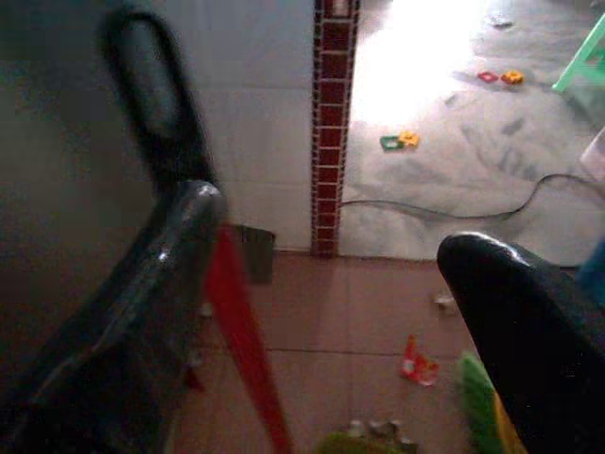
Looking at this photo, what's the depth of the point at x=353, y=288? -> ~1.01m
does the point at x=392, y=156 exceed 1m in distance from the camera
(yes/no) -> Yes
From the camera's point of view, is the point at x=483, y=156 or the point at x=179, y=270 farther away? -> The point at x=483, y=156
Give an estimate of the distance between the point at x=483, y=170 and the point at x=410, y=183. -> ~0.27m
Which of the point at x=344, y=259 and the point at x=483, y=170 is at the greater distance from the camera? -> The point at x=483, y=170
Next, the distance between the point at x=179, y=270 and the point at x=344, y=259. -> ~1.00m
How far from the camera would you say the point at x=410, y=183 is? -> ~1.26m
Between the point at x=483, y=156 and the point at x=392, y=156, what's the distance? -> ~0.33m
